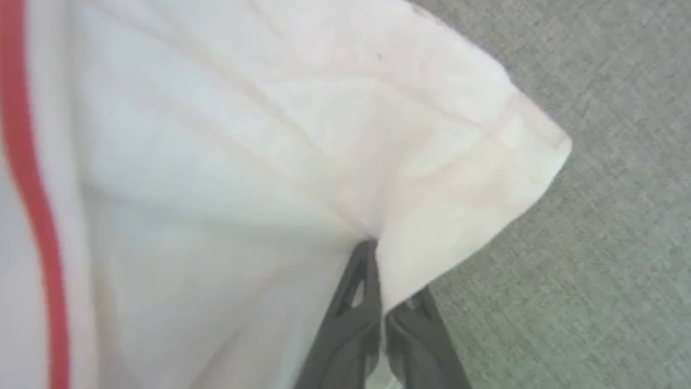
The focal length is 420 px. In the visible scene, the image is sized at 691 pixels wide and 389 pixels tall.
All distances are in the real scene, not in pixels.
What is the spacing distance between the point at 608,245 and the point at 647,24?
2.46 inches

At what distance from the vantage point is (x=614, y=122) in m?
0.11

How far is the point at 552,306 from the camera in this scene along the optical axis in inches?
4.10

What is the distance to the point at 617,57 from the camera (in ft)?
0.36

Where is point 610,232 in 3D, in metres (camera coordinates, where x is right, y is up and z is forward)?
(0.070, -0.010, 0.106)

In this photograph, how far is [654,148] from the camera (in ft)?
0.36

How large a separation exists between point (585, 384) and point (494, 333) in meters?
0.03

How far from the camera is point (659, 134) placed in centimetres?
10.9

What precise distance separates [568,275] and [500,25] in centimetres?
6.8

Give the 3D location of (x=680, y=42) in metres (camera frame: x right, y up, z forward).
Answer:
(0.093, 0.042, 0.112)

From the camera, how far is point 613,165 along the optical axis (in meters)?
0.11

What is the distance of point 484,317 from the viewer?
0.10m

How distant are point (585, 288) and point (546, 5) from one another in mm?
76

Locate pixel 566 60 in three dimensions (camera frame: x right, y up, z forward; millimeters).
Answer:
(59, 36, 110)

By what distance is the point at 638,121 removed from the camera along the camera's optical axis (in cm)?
10.9

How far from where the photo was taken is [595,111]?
0.357 ft
